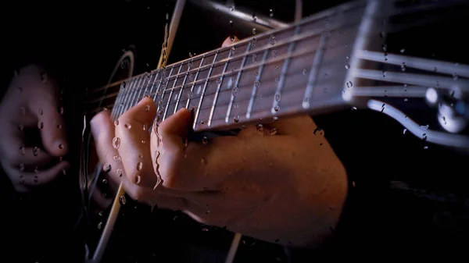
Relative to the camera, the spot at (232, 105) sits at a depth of twenty-two centimetres.
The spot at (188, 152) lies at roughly twenty-four centimetres from the camera.
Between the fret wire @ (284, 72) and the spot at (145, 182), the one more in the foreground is the fret wire @ (284, 72).
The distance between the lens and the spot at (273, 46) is twenty-one centimetres.
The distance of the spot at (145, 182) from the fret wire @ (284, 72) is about eleven centimetres.
